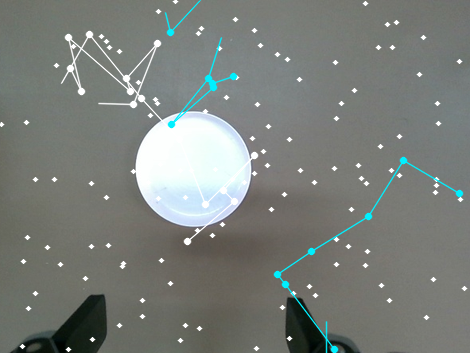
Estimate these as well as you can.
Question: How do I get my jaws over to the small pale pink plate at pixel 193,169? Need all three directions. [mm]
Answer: The small pale pink plate at pixel 193,169 is 28 mm to the left, 58 mm up and 352 mm forward.

